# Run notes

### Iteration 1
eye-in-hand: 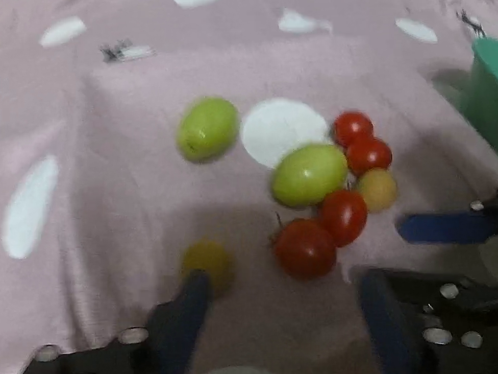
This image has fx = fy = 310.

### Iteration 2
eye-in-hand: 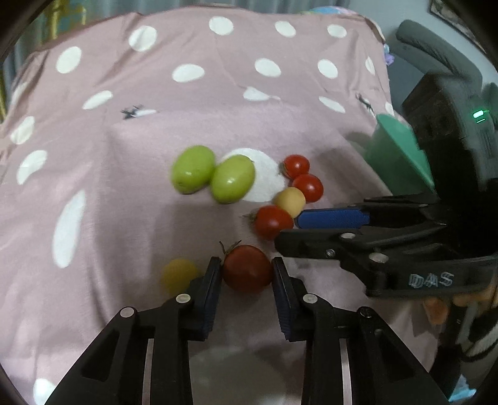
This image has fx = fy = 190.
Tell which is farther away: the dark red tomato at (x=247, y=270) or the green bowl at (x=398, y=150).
The green bowl.

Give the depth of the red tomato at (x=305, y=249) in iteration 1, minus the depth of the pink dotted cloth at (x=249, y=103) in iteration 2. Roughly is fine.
-0.08 m.

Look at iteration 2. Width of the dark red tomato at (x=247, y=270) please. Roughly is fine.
0.03 m.

